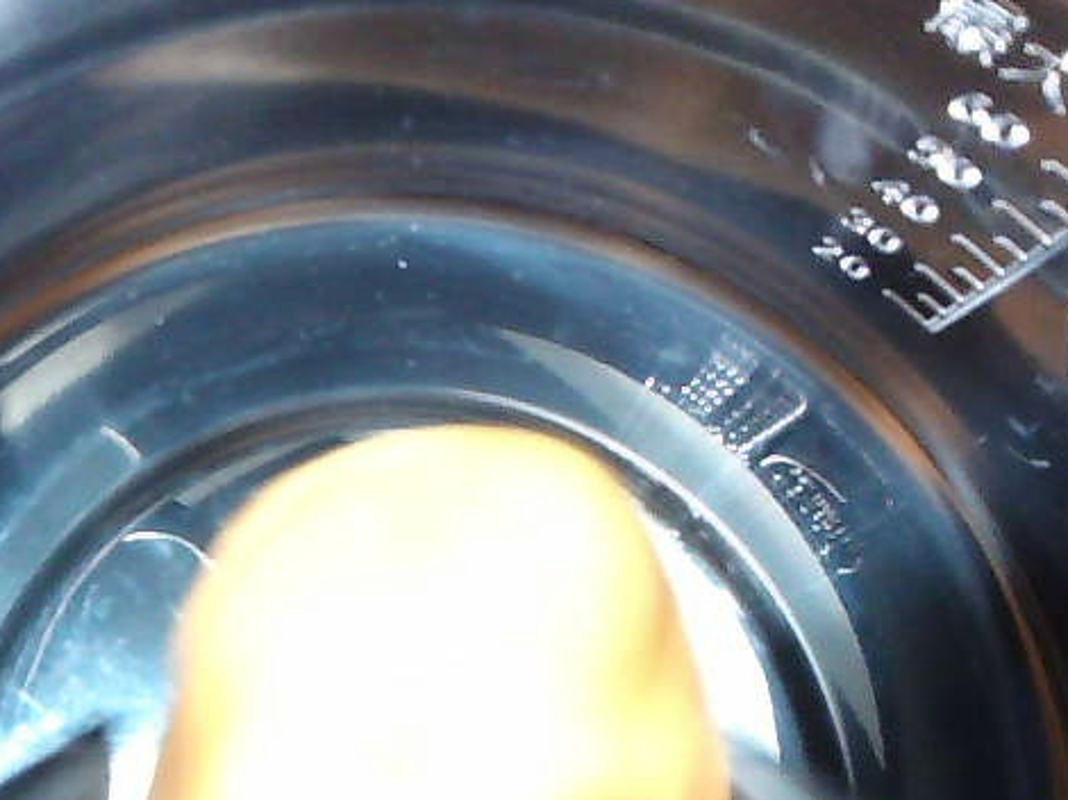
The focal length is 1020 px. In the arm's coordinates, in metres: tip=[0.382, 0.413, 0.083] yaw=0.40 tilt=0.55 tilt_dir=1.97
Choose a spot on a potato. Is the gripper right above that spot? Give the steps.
Potato: at (426, 780)
Where the gripper would land: (408, 735)
Error right in the picture ≈ 0.001 m
Error up in the picture ≈ -0.004 m
Picture right, in the arm's axes = (cos(yaw), sin(yaw)) = (cos(0.40), sin(0.40)) = (0.921, 0.389)
Picture up, in the arm's axes = (-sin(yaw), cos(yaw)) = (-0.389, 0.921)
Move = error right * picture right + error up * picture up = 0.001 * (0.921, 0.389) + (-0.004) * (-0.389, 0.921) = (0.002, -0.003) m
New position = tip + move = (0.382, 0.413) + (0.002, -0.003) = (0.384, 0.410) m
Distance to move = sqrt(0.002^2 + (-0.003)^2) = 0.004 m
Lined up (within 0.02 m)? 0.004 < 0.02, so yes
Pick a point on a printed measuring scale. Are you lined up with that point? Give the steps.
Printed measuring scale: at (994, 155)
Where the gripper would land: (408, 735)
Error right in the picture ≈ 0.056 m
Error up in the picture ≈ 0.058 m
Picture right, in the arm's axes = (cos(yaw), sin(yaw)) = (cos(0.40), sin(0.40)) = (0.921, 0.389)
Picture up, in the arm's axes = (-sin(yaw), cos(yaw)) = (-0.389, 0.921)
Move = error right * picture right + error up * picture up = 0.056 * (0.921, 0.389) + 0.058 * (-0.389, 0.921) = (0.029, 0.075) m
New position = tip + move = (0.382, 0.413) + (0.029, 0.075) = (0.411, 0.488) m
Distance to move = sqrt(0.029^2 + 0.075^2) = 0.080 m
Lined up (within 0.02 m)? 0.080 >= 0.02, so no
